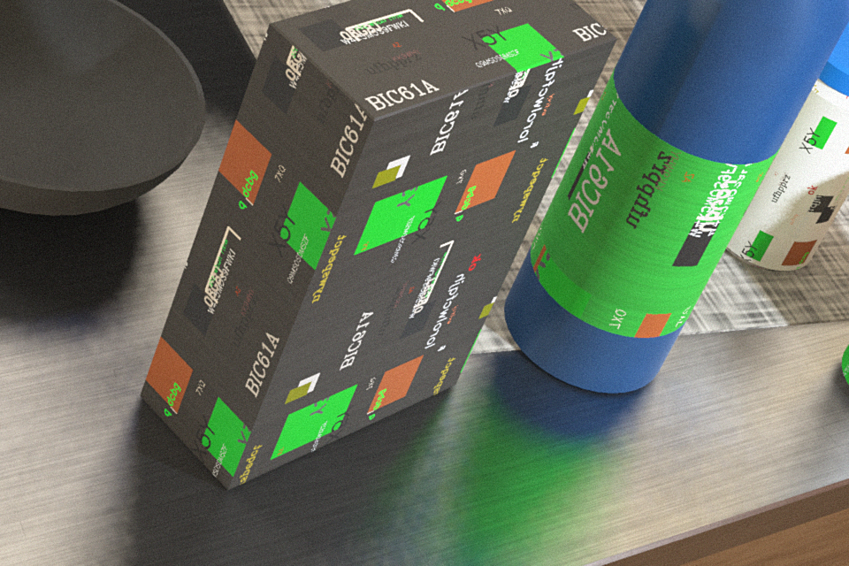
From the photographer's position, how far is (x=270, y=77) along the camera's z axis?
956 millimetres

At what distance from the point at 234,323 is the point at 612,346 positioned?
23.1 cm

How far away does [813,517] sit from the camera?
3.972 ft

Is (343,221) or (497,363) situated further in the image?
(497,363)

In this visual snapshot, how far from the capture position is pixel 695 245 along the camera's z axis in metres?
1.129

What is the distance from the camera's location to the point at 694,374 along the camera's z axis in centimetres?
122.7

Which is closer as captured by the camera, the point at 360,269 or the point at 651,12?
the point at 360,269

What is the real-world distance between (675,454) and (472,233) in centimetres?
19.3

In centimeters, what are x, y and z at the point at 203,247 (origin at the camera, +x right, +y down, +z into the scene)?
(-9.6, -1.6, 101.8)

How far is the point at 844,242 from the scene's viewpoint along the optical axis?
135.8 centimetres

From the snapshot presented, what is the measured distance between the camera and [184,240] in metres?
1.174

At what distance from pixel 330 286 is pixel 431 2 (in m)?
0.128

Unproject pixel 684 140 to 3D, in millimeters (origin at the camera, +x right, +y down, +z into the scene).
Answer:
(121, -66, 1086)

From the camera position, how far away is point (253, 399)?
1.025 m

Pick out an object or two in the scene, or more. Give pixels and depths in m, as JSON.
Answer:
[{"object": "box", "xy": [365, 217], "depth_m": 0.971}]

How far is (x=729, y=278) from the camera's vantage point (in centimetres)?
129.7

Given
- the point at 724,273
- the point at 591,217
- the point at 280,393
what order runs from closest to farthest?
the point at 280,393, the point at 591,217, the point at 724,273

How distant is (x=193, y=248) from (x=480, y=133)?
0.450 feet
